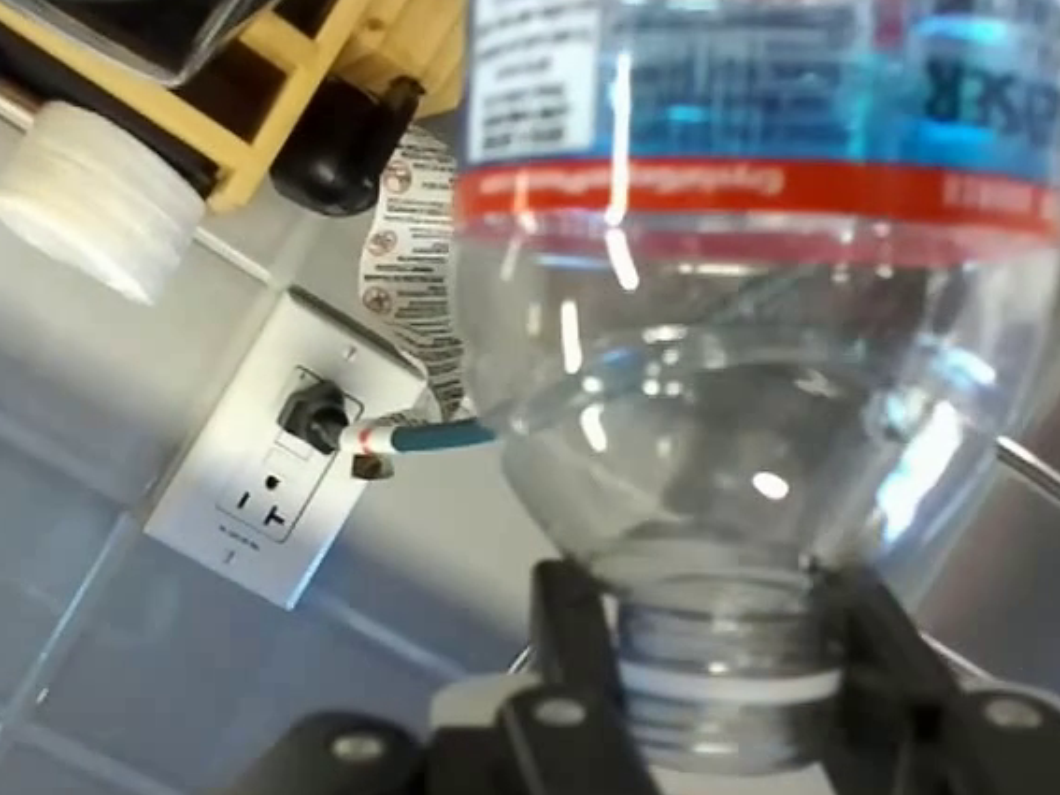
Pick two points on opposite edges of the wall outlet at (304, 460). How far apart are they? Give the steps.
Real size ≈ 6.7 cm
Endpoints: (215, 407), (359, 494)
Apparent size = √((359 − 215)² + (494 − 407)²) = 168 px
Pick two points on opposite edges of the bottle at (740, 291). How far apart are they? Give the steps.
Real size ≈ 6.4 cm
Endpoints: (454, 276), (1050, 309)
Apparent size = √((1050 − 454)² + (309 − 276)²) = 597 px
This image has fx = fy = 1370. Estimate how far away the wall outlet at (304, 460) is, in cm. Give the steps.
Depth = focal length × real size / apparent size = 1370 × 6.7 / 168 = 54.6 cm
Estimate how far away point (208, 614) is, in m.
0.555
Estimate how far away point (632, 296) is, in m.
0.142
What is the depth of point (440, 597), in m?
0.581
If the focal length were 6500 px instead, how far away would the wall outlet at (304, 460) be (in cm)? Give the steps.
Depth = focal length × real size / apparent size = 6500 × 6.7 / 168 = 259.2 cm
